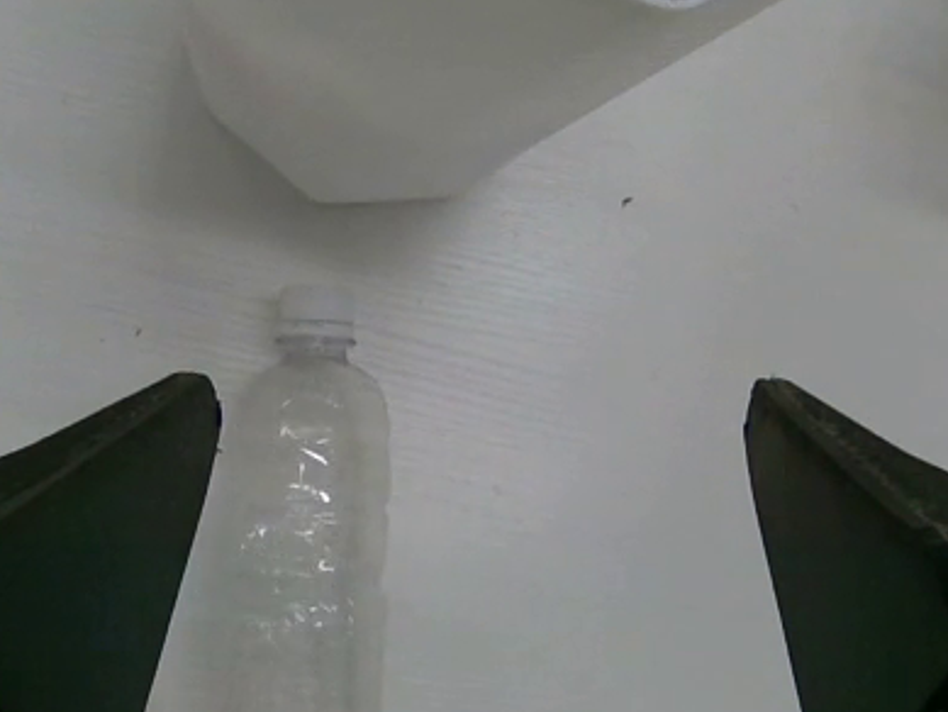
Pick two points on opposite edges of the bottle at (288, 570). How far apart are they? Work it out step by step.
True size: about 6.4 cm
Edges: (226, 569), (380, 572)
Size in pixels = sqrt((380 - 226)^2 + (572 - 569)^2) = 154 px
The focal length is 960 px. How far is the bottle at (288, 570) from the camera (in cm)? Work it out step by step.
Distance = focal length * true size / size in pixels = 960 * 6.4 / 154 = 39.9 cm
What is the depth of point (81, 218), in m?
0.40
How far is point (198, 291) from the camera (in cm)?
41.2
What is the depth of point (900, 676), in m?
0.09
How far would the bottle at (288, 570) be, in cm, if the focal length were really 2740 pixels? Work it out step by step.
Distance = focal length * true size / size in pixels = 2740 * 6.4 / 154 = 113.9 cm
